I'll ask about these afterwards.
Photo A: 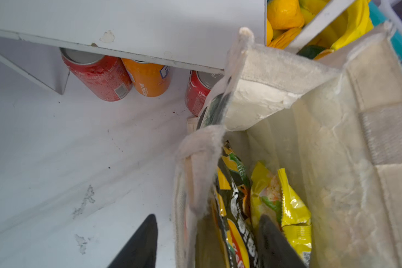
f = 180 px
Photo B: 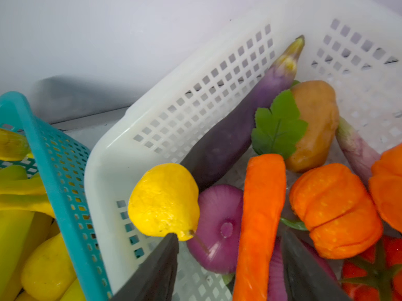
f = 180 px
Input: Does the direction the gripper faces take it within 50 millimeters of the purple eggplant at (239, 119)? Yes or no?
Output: yes
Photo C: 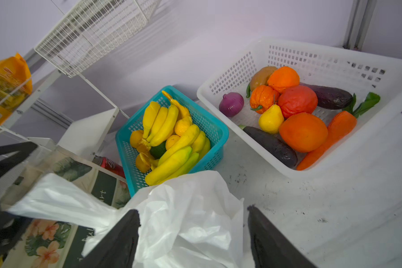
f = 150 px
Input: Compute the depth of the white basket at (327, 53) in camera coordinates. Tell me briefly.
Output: Estimated at 323 millimeters.
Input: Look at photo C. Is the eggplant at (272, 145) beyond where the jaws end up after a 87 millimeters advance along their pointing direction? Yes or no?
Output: yes
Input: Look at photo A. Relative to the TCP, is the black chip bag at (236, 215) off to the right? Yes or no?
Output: yes
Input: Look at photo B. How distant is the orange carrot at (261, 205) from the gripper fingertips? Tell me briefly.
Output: Approximately 58 millimeters.
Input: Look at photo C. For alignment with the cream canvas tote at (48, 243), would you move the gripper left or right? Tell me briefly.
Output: Should be left.
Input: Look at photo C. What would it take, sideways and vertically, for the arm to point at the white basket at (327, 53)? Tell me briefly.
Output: The offset is 298 millimeters to the right and 79 millimeters up.
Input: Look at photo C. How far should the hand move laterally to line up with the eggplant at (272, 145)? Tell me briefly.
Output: 178 millimeters to the right to line up with the eggplant at (272, 145).
